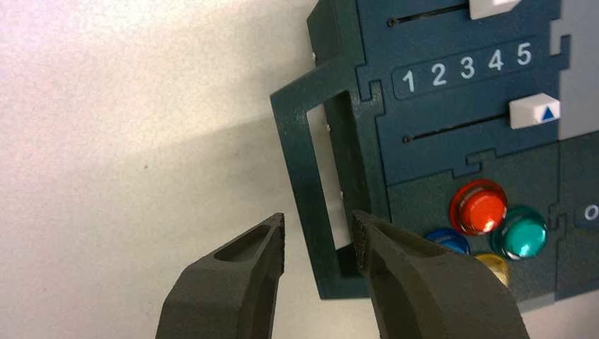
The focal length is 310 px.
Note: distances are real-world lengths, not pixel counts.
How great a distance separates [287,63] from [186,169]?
11.0cm

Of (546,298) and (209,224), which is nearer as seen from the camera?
(546,298)

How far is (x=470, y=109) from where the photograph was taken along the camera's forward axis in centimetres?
15.1

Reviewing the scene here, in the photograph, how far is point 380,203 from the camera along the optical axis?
15.9 centimetres

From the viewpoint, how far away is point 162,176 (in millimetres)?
233

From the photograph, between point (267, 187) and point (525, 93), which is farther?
point (267, 187)

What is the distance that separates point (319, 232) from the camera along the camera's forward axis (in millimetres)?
159

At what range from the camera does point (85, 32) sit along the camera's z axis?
202 millimetres

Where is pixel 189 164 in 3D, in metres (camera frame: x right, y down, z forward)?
(-0.083, -0.004, 0.233)

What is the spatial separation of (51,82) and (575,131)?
1.061 ft

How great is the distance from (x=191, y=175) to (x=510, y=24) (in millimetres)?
217

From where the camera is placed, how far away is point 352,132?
15.5 centimetres

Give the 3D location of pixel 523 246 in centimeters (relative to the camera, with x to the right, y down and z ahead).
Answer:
(12.4, 4.3, 16.8)

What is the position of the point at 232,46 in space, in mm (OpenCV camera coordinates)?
(-47, -87, 215)

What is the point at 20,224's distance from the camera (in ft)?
0.757

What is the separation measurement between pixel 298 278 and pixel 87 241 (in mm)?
174

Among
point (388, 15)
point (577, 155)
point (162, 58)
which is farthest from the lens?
point (162, 58)

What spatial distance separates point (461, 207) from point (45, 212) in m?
0.288

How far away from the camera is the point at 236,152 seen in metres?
0.234

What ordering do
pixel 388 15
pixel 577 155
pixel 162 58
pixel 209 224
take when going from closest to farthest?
pixel 388 15 → pixel 577 155 → pixel 162 58 → pixel 209 224

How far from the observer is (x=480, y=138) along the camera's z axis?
15.6 centimetres

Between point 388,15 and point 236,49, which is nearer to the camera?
point 388,15

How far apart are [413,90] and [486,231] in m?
0.086
